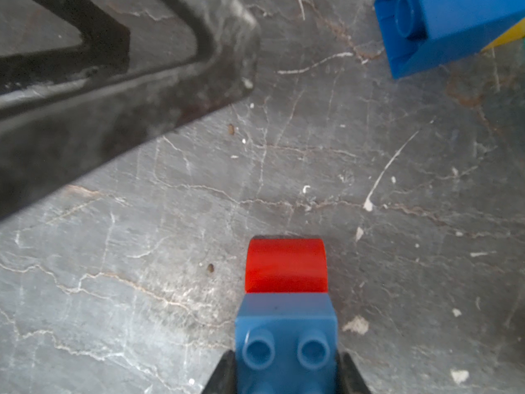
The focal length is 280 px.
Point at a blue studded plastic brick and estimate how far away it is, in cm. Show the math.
Position in the image: (287, 326)
Endpoints: (237, 373), (335, 373)
Apparent size = 335 - 237 = 98 px
True size: about 2.8 cm
Depth = focal length * true size / apparent size = 280 * 2.8 / 98 = 8.0 cm
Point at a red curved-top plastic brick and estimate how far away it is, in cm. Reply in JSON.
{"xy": [301, 277], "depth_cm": 9.7}
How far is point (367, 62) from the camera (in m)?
0.117
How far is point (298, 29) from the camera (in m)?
0.116
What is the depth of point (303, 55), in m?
0.117
